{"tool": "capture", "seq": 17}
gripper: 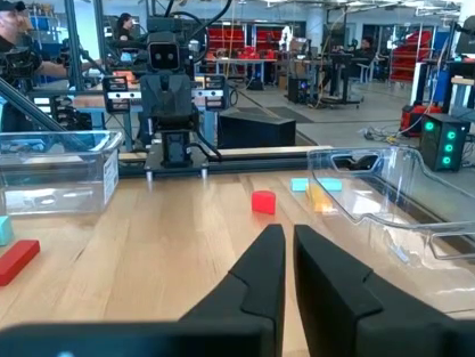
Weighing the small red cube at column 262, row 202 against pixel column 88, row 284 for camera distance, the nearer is pixel column 88, row 284.
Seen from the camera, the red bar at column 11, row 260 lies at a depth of 431 mm.
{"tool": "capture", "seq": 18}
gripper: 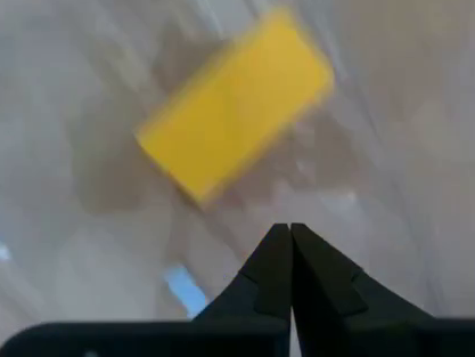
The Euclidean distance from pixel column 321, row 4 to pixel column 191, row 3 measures 44 mm.
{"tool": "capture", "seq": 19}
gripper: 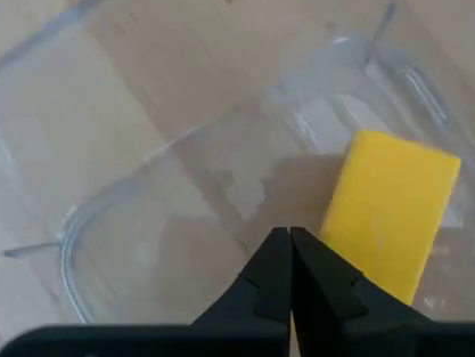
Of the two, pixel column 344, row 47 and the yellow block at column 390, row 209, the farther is pixel column 344, row 47.
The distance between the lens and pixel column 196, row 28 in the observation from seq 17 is 611 mm.
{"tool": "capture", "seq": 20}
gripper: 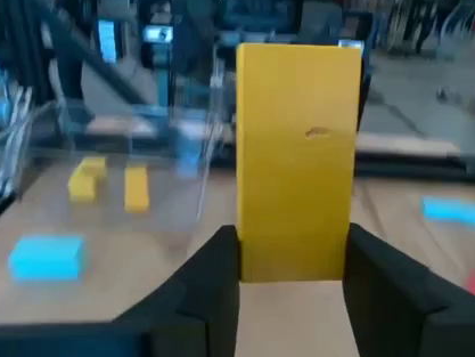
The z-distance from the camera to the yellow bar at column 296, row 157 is 92 mm.
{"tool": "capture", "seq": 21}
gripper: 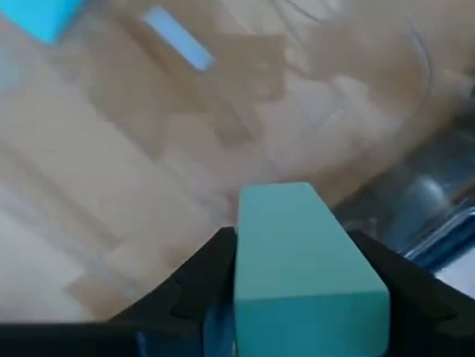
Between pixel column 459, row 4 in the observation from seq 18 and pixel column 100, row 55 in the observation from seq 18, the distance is 127 mm.
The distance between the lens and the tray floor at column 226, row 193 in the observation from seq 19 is 119 mm.
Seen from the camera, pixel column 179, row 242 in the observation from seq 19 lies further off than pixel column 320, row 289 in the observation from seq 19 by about 51 mm.
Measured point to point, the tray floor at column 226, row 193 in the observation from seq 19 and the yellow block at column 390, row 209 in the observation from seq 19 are 50 mm apart.
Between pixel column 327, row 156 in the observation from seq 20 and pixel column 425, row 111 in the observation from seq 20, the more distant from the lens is pixel column 425, row 111 in the observation from seq 20.
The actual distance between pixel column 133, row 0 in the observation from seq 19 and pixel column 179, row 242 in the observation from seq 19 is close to 83 mm.
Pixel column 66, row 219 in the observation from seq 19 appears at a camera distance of 127 mm.
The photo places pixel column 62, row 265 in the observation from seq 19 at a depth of 126 mm.
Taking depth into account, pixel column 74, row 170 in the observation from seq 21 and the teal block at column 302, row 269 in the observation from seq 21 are 144 mm apart.
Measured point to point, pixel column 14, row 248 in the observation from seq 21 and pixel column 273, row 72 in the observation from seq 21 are 161 mm apart.
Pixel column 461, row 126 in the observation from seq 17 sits 3165 mm from the camera.
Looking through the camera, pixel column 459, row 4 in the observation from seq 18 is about 127 mm away.
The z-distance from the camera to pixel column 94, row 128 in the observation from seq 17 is 1952 mm.
